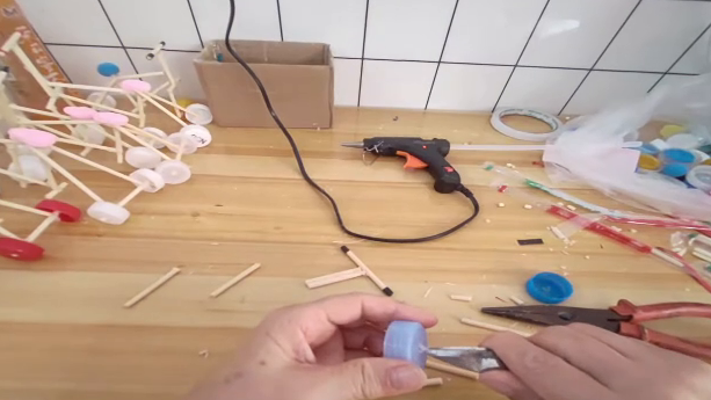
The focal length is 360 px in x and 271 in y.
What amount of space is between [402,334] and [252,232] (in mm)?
204

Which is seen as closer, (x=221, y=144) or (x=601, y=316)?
(x=601, y=316)

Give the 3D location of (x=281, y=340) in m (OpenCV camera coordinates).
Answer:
(-0.035, 0.087, 0.164)

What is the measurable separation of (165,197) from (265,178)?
0.101 meters

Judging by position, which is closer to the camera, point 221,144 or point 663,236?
point 663,236

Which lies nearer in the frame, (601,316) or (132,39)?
(601,316)

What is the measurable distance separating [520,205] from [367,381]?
29.3 cm

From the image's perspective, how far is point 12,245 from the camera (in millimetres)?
277

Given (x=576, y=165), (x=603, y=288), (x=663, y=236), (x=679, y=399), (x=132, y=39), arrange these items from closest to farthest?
(x=679, y=399) < (x=603, y=288) < (x=663, y=236) < (x=576, y=165) < (x=132, y=39)

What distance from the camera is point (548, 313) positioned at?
0.864 ft

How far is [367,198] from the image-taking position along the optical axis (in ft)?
1.209

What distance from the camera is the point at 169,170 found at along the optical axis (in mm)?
362

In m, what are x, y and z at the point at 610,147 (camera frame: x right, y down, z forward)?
(0.286, -0.078, 0.417)

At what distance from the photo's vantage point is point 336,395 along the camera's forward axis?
0.147 meters

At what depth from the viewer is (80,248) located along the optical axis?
309mm

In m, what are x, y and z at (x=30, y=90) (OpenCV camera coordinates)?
(-0.361, -0.161, 0.413)

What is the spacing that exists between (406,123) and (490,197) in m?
0.199

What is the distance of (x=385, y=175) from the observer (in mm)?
411

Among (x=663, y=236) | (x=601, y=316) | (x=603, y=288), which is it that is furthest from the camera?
(x=663, y=236)

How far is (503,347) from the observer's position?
167 mm

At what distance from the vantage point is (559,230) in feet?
1.143

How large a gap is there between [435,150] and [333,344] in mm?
301

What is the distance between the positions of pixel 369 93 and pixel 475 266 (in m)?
0.355
